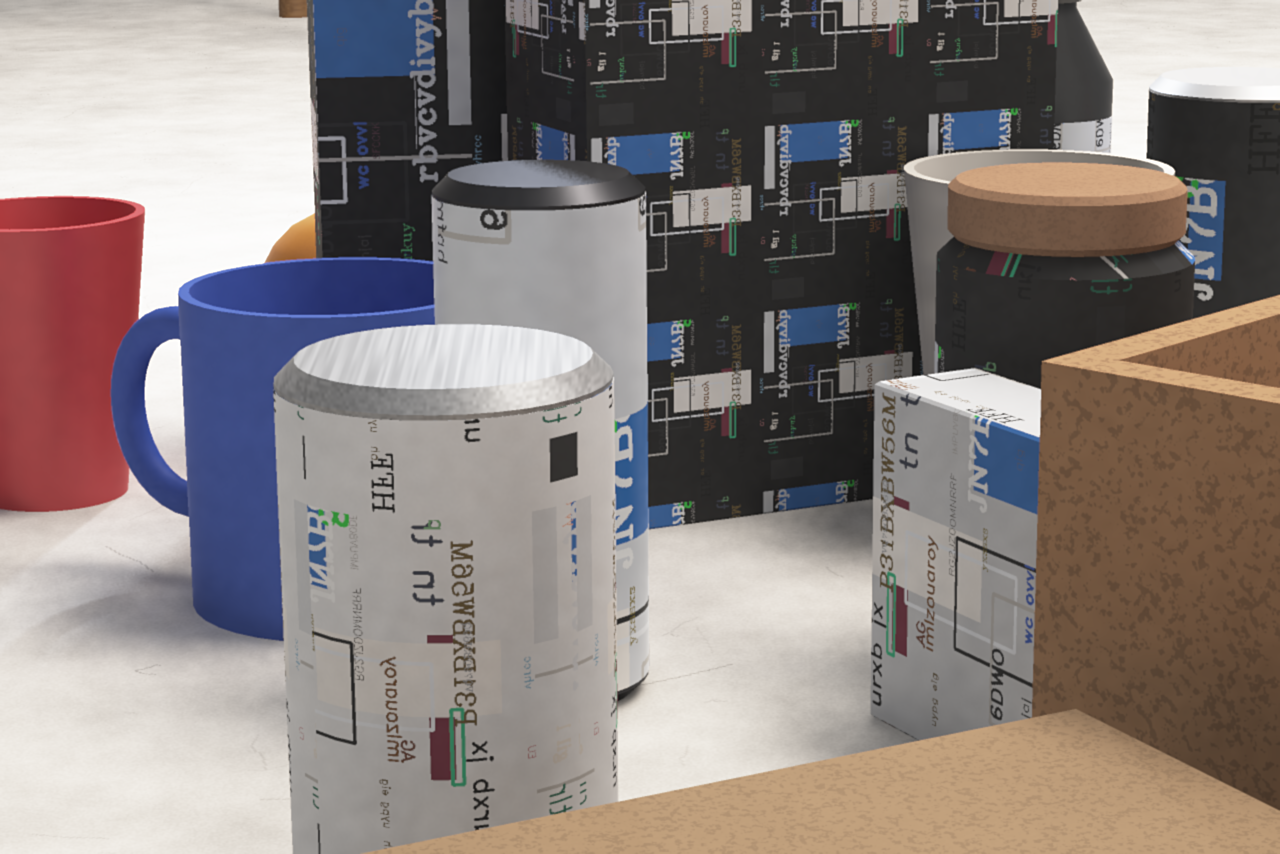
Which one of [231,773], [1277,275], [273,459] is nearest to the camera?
[231,773]

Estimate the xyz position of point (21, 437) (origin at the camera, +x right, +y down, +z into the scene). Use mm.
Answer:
(-196, 3, 867)

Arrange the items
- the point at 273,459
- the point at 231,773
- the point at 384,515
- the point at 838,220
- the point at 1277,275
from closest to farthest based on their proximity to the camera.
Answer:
the point at 384,515 < the point at 231,773 < the point at 273,459 < the point at 838,220 < the point at 1277,275

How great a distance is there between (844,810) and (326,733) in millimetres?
113

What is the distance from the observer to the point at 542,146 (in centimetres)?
84.4

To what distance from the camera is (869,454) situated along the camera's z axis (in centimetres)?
87.7

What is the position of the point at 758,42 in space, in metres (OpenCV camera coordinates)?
(0.036, -0.116, 0.828)

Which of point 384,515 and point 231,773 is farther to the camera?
point 231,773

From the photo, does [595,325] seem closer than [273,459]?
Yes

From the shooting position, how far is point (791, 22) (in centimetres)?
83.2

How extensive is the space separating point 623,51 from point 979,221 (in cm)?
16.6

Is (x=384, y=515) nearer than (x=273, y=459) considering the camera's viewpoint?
Yes

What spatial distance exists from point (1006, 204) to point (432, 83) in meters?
0.276

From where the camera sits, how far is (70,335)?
0.858m

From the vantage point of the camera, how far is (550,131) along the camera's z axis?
83.7 centimetres

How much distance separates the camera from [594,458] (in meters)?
0.521

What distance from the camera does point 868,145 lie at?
852mm

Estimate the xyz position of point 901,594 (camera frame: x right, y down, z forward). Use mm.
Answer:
(64, 41, 666)

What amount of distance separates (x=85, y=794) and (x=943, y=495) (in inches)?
8.38

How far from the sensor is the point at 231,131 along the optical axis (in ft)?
5.710

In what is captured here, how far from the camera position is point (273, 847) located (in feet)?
1.991

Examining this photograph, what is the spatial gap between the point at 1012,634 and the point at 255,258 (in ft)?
2.437

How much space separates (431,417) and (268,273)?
0.309 m
